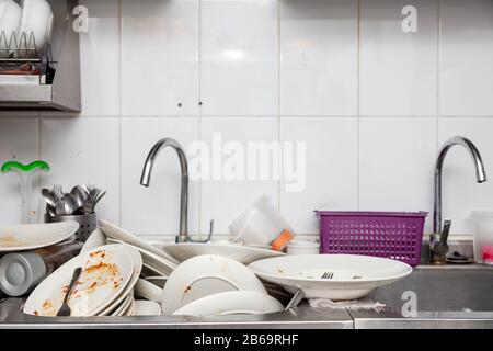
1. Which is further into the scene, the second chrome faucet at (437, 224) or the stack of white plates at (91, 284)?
second chrome faucet
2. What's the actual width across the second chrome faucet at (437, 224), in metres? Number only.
0.12
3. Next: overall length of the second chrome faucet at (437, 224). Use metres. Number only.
0.29
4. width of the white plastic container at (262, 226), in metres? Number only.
0.11
